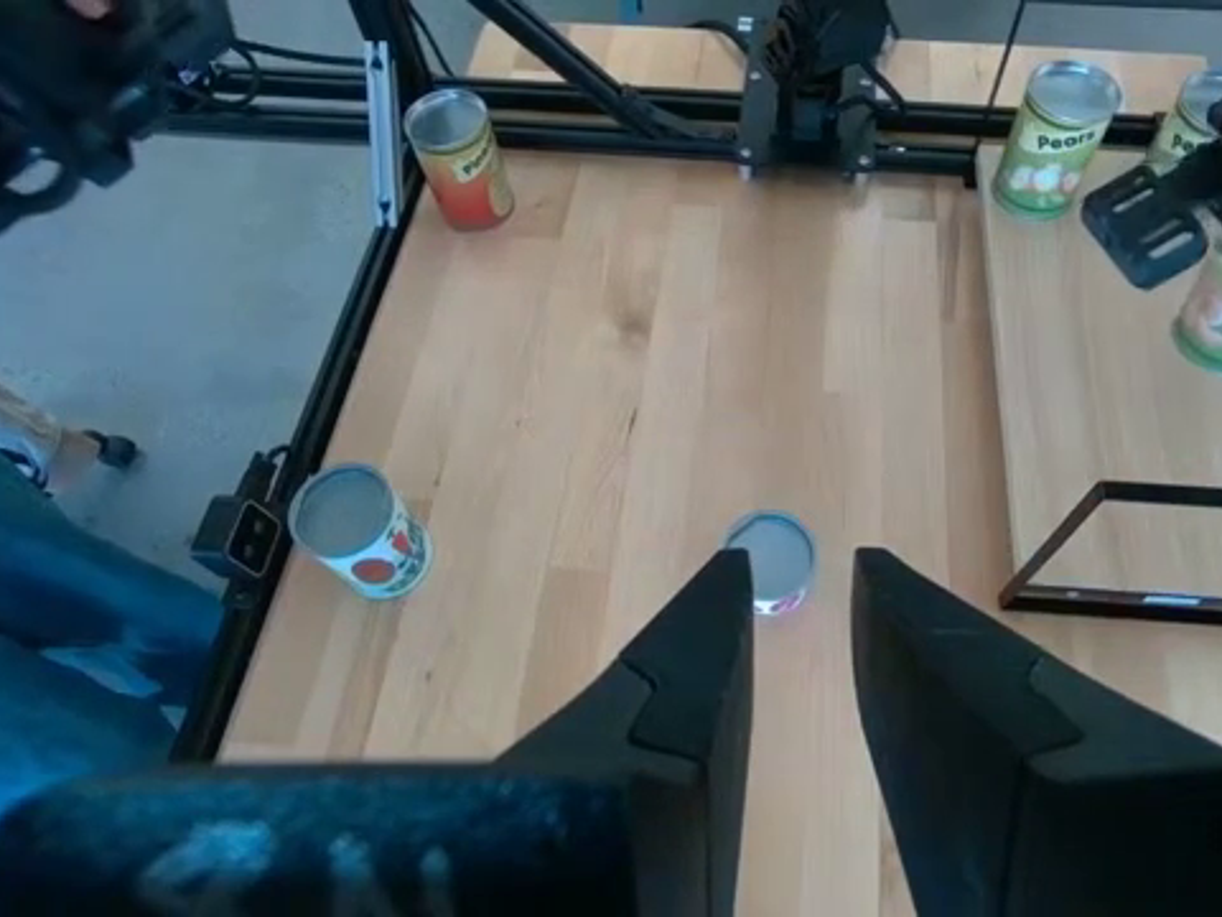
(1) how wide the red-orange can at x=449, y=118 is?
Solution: about 0.06 m
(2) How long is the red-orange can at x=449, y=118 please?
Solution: about 0.12 m
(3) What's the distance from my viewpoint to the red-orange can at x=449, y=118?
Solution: about 0.67 m
